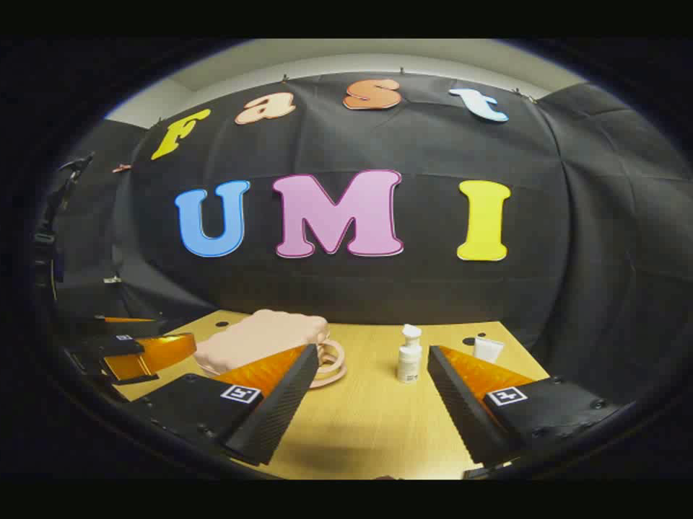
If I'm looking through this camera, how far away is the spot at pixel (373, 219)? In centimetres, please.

Approximately 60.9 cm

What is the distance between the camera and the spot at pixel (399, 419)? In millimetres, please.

Approximately 311 mm

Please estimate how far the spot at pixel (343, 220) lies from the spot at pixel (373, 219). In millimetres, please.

Approximately 82 mm

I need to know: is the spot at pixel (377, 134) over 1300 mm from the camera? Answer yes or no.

No

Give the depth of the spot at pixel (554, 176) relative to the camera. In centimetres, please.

Approximately 48.1 cm

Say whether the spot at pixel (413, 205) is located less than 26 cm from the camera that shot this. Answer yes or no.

No

